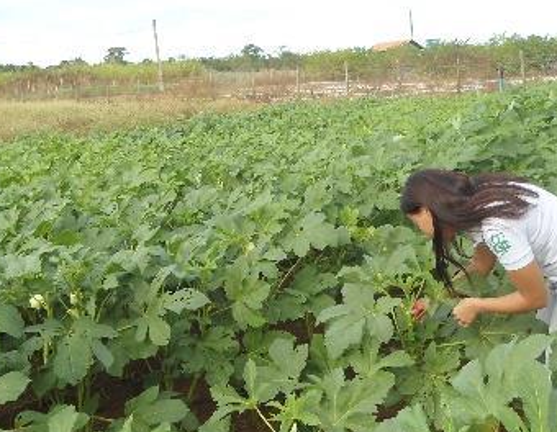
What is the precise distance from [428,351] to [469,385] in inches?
64.3

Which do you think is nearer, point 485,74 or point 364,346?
point 364,346

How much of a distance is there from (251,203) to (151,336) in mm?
1304

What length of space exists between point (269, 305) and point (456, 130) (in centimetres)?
318

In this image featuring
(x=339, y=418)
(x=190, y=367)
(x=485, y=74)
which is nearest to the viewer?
(x=339, y=418)

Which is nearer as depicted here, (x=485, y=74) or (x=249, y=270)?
(x=249, y=270)

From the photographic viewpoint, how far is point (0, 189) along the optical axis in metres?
5.38

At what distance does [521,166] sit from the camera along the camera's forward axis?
5.29 meters

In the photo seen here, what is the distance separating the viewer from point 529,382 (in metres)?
1.27

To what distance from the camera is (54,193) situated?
4.89 meters

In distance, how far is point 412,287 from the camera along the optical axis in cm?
316

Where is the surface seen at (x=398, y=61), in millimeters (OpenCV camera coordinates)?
(6136, -7872, 36897)

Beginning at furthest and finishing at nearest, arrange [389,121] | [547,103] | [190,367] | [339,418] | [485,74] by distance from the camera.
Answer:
1. [485,74]
2. [389,121]
3. [547,103]
4. [190,367]
5. [339,418]

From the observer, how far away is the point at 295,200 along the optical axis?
405 cm

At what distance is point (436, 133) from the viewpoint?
6830 millimetres

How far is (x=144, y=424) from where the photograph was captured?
2585 mm

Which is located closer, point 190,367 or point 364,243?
point 190,367

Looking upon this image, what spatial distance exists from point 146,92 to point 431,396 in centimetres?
3496

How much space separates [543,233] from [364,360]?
98 centimetres

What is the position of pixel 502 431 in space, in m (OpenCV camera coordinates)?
(0.84, 0.81, 2.69)

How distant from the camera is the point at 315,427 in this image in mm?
2801

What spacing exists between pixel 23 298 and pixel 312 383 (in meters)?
1.14

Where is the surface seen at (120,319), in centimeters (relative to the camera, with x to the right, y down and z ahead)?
(-60, 40, 280)
